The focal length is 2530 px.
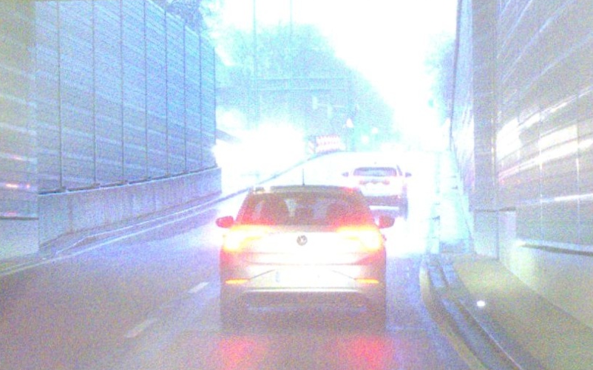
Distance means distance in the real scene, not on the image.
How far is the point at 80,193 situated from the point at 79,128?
6.34 feet

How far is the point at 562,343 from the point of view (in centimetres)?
2169

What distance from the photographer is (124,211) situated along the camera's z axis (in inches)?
2229

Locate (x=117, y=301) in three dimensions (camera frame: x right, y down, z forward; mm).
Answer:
(-2029, 1313, 28746)

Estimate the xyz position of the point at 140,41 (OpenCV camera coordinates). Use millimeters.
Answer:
(-3783, -3478, 61912)

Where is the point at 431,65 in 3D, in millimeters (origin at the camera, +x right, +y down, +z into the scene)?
(1318, -1162, 24716)

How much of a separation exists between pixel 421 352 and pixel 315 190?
14.9 ft

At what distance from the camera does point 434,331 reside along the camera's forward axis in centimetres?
2418

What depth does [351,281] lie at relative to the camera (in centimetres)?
2466

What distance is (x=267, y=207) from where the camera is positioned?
2481 cm

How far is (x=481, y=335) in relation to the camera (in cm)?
2337

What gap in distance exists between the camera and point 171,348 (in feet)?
71.2

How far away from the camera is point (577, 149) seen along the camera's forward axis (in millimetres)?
28191

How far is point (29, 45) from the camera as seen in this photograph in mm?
43697
